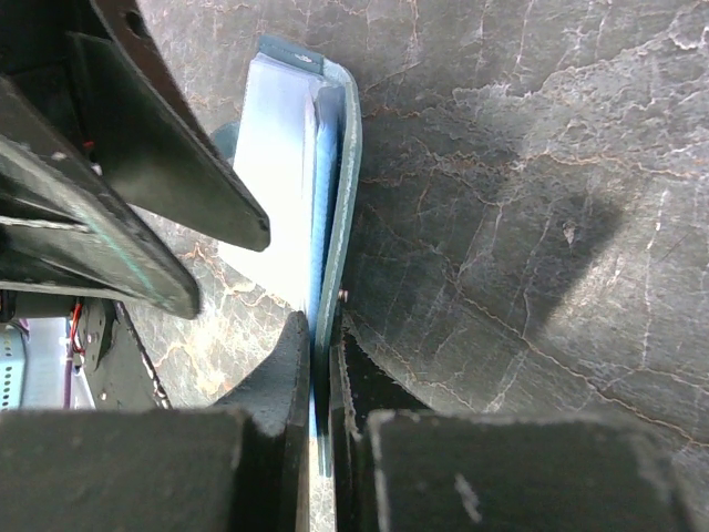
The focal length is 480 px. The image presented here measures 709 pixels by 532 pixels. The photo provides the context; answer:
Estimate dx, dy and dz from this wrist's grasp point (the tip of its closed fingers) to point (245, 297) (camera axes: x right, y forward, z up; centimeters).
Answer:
(-4.8, 10.3, 0.0)

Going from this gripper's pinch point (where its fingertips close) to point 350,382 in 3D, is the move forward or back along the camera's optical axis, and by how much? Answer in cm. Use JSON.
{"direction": "back", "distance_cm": 5.9}

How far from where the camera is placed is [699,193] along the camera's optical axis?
0.363 ft

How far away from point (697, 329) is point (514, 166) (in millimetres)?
62

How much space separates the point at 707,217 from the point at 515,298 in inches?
1.94

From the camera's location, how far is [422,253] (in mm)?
167

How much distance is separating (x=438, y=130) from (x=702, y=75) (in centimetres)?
7.2

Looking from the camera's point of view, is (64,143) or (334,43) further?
(334,43)

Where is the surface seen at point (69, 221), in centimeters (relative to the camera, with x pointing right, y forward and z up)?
(-7.8, 12.6, 1.2)

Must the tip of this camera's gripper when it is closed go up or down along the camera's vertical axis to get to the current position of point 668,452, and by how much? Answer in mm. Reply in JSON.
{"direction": "down", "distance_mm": 26}

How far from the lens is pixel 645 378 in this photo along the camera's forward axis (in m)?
0.118

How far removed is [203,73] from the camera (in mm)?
295

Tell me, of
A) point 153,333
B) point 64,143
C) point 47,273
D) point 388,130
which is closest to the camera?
point 64,143

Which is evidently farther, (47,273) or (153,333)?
(153,333)

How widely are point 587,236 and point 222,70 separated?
0.230m

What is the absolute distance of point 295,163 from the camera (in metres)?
0.189

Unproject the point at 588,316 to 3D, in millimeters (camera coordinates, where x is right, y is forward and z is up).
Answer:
(61, 127, -13)

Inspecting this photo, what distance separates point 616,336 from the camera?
0.122 meters

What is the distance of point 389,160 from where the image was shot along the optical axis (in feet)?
0.587

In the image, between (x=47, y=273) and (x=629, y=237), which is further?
(x=47, y=273)

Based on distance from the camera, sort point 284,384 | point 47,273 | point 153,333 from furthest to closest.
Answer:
point 153,333
point 47,273
point 284,384

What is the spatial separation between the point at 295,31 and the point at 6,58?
12.6 cm

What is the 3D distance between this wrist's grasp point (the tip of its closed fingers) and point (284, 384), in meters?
0.061

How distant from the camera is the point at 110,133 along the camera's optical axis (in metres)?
0.160

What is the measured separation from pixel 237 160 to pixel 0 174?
0.322ft

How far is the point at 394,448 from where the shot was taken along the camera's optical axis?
33 millimetres

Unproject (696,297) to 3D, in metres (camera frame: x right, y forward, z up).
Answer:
(0.076, 0.111, -0.007)
